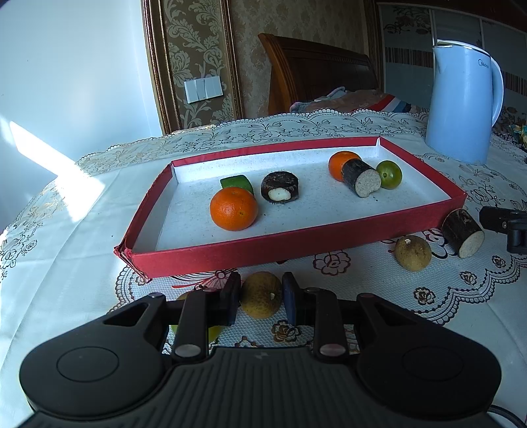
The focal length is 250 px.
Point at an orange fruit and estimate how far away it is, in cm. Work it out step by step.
Location: (233, 207)
Edges: (209, 209), (258, 209)
Apparent span = 258 − 209 = 49 px
Real span ≈ 4.5 cm
Depth = focal length × real span / apparent span = 250 × 4.5 / 49 = 23.0 cm
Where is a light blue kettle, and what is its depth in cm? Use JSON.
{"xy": [456, 136], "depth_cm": 33.8}
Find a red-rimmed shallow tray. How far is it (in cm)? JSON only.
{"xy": [171, 236], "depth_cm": 23.9}
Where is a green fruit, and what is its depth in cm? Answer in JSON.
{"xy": [390, 173], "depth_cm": 25.8}
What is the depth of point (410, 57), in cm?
250.9
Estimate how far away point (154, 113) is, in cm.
78.2
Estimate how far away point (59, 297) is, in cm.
17.3
